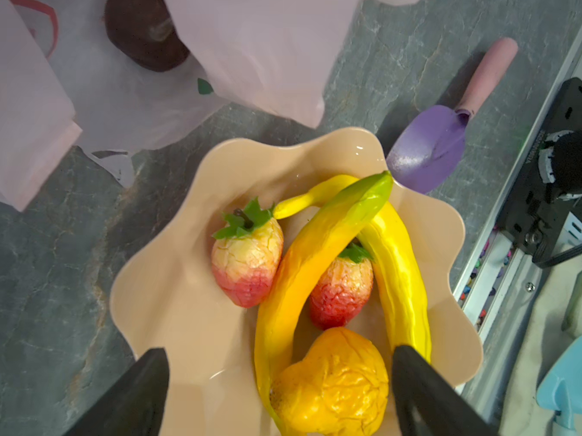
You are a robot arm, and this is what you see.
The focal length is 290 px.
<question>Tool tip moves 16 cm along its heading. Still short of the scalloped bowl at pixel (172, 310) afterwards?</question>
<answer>nope</answer>
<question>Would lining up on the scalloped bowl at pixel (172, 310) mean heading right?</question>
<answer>nope</answer>
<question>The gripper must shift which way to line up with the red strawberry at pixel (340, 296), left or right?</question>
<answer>Confirmed: right.</answer>
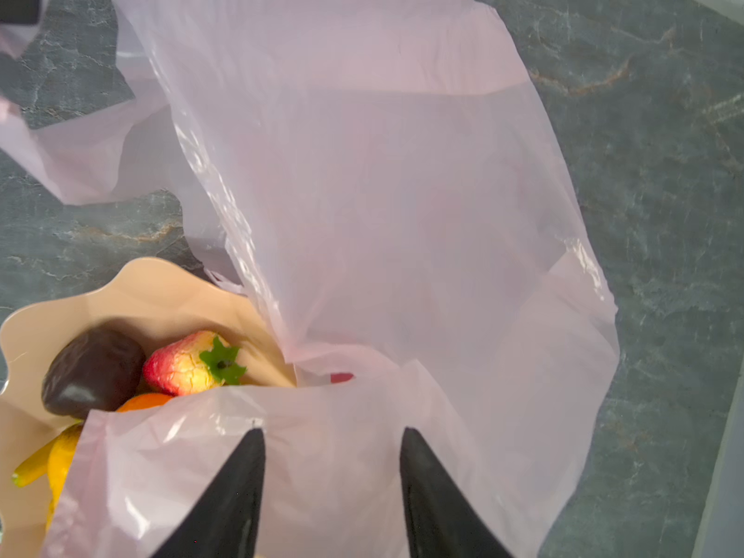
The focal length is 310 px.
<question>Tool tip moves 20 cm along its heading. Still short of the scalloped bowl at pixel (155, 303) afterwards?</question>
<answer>nope</answer>
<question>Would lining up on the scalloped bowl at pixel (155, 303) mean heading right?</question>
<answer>nope</answer>
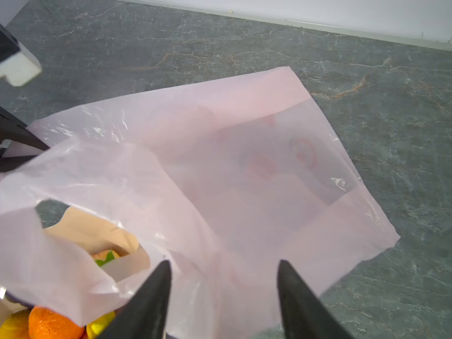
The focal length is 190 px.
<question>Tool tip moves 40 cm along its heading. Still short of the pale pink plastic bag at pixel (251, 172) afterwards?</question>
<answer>nope</answer>
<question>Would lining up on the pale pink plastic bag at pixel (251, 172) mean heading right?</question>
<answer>yep</answer>
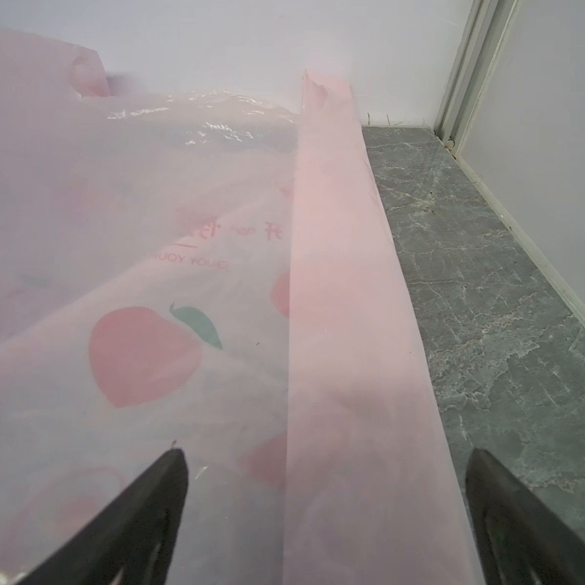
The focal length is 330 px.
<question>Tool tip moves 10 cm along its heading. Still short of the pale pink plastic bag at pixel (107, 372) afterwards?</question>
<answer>nope</answer>
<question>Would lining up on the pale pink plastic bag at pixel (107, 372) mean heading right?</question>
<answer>nope</answer>
